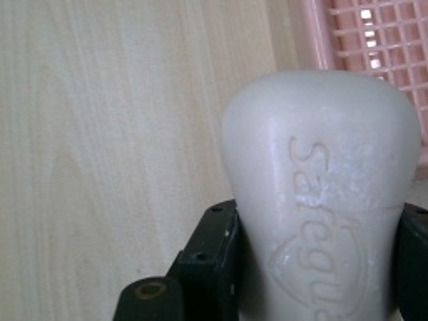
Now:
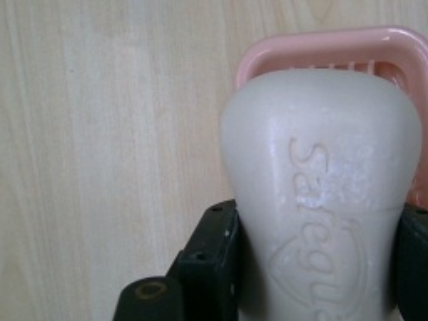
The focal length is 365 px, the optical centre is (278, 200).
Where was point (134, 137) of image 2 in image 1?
[181, 17]
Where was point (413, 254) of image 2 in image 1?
on the gripper
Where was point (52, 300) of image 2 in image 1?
[107, 186]
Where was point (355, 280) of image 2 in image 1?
moved
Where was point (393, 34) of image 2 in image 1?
out of view
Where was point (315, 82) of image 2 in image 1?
moved
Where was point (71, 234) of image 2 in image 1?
[122, 118]
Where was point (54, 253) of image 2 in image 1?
[105, 138]
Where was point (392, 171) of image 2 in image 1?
moved
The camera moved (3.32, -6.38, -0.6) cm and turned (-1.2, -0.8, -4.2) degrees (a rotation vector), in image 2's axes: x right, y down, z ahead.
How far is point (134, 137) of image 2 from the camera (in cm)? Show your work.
Same point in image 1: (181, 17)
Lens distortion: small
With the camera's turn undone = (181, 17) rotated by (1.2, 0.8, 4.2) degrees = (199, 1)
Shift in y = 1 - 137 = -136 px
Pixels from centre = 1 - 200 = -199 px
Depth = (focal length * move down - pixels from centre * move ahead) / shift = (365 * (-6.38) - (-199) * (-0.6)) / (-136) = (-2328.7 - 119.4) / (-136) = -2448.1 / (-136) = 18.0 cm
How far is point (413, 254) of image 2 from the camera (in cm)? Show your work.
Same point in image 1: it moves with the camera, so can't triangulate
Depth by eye: about 7.6 cm
